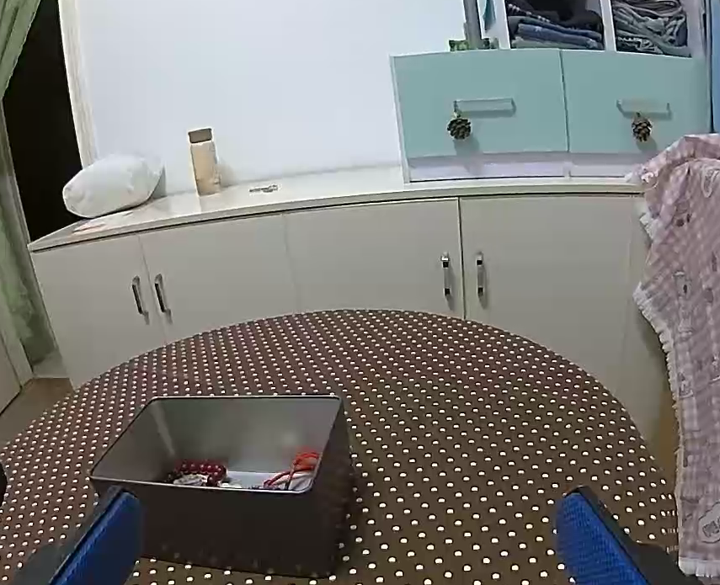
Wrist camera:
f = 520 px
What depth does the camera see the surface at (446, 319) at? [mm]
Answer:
571 millimeters
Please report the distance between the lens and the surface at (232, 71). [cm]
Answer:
144.8 centimeters
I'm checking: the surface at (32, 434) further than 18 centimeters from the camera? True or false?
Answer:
true
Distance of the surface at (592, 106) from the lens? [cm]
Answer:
101.0 centimeters
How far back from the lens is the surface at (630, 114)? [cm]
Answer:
99.4 centimeters
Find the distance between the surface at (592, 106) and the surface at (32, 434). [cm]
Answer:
115.5 centimeters
